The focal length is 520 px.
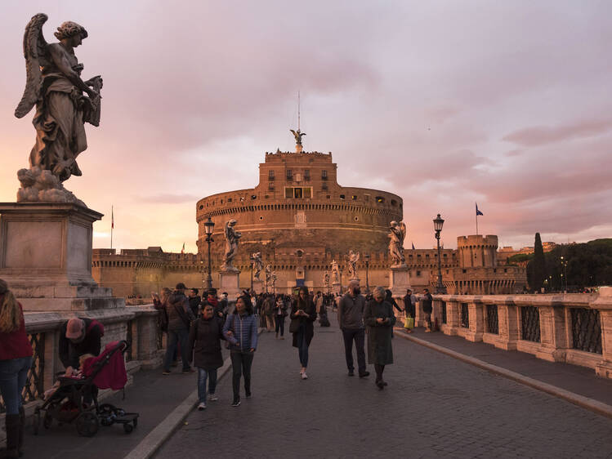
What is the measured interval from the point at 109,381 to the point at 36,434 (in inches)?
33.5

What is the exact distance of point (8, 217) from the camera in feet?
21.0

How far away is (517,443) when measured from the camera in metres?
5.18

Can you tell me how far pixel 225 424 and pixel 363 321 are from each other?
4209mm

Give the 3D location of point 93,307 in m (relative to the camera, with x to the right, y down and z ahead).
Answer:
(-2.69, 0.99, 6.60)

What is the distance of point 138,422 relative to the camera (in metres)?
6.00

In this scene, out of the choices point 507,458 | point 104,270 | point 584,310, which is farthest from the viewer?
point 104,270

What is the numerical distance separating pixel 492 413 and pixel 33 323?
5.32 m

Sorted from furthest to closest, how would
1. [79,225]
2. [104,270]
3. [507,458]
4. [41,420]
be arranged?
[104,270] → [79,225] → [41,420] → [507,458]

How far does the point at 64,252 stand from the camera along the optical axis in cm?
649

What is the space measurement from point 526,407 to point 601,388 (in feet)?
4.87

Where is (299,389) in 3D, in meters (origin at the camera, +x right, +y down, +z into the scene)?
(-0.10, 2.52, 8.23)

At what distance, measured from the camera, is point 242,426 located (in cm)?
600

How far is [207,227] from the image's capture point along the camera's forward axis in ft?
80.3

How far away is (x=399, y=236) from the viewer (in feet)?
75.8

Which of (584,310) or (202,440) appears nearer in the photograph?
(202,440)

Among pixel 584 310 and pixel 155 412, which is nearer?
pixel 155 412

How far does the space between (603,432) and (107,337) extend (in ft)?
19.9

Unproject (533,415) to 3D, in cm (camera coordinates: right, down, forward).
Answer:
(272, 222, 623)

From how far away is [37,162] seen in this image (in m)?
6.72

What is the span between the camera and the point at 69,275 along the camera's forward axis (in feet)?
21.3

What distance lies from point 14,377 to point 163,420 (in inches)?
81.6

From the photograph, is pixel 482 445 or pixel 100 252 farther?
pixel 100 252
